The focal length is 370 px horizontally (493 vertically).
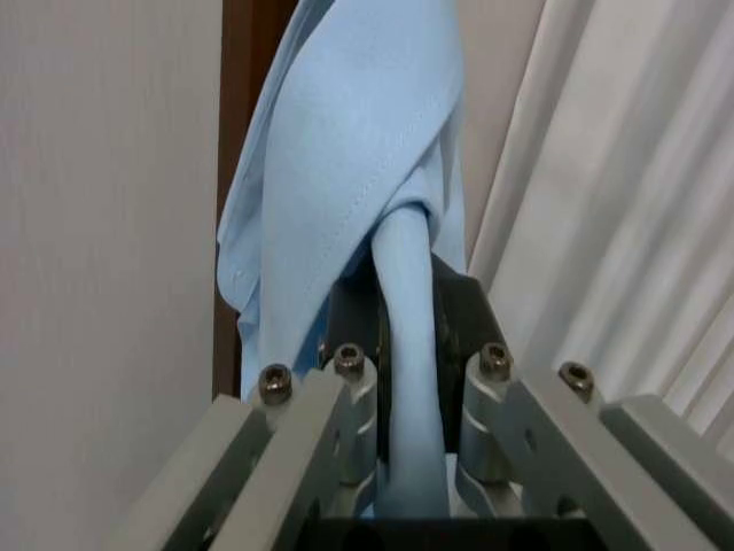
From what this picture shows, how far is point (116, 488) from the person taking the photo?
0.373 m

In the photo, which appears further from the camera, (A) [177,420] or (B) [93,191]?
(A) [177,420]

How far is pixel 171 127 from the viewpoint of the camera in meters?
0.277

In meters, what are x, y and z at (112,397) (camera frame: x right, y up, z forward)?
(-0.228, -0.081, 0.336)

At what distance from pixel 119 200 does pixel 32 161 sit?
5.2 cm

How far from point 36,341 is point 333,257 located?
294 millimetres

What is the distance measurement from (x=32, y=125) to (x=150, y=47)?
3.19 inches

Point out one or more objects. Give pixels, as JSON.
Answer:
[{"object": "dark stand post", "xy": [250, 69]}]

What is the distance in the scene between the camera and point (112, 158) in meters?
0.266

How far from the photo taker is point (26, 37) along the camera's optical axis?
8.57 inches

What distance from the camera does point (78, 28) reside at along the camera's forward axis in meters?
0.228

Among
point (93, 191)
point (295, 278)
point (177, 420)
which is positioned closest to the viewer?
point (295, 278)

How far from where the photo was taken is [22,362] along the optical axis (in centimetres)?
28.2

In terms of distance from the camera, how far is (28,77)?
0.224m

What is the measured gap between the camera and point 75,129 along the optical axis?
24.7 centimetres

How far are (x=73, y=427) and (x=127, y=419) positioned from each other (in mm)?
41

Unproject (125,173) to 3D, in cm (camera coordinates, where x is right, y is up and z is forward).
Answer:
(-17.7, 5.8, 27.3)
